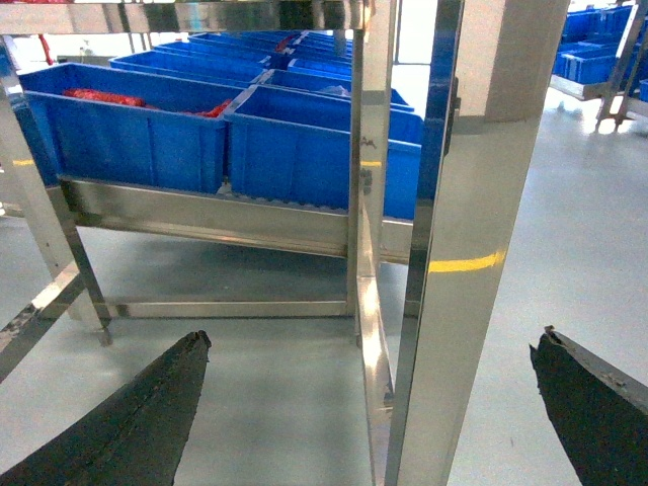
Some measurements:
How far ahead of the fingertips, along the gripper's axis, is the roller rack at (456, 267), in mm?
90mm
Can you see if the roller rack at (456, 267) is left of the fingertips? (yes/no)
no
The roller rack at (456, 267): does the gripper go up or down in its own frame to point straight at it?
down
